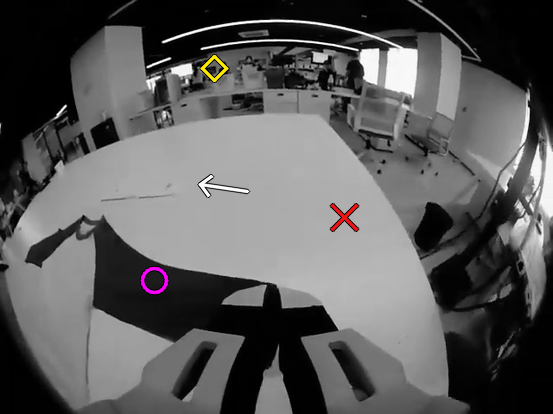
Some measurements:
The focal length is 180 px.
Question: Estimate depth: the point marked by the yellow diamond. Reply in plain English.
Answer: Around 478 cm.

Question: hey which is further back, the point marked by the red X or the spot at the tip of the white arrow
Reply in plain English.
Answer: The spot at the tip of the white arrow is farther.

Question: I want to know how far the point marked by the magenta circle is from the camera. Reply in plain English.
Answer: About 21 cm from the camera.

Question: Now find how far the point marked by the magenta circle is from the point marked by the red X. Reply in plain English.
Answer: I'd say 32 cm.

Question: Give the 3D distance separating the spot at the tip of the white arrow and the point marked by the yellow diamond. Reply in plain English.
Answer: ~677 cm

